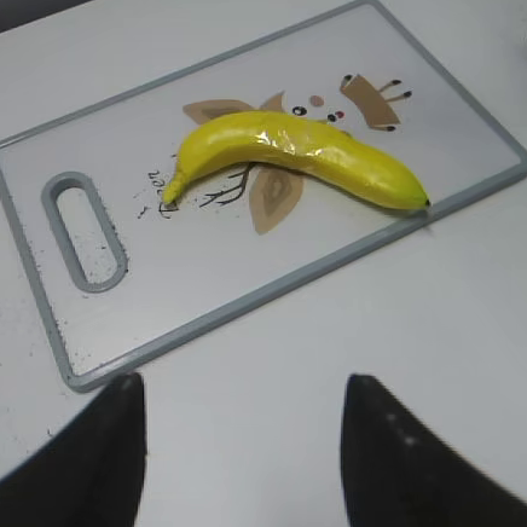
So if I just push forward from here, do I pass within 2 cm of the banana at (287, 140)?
No
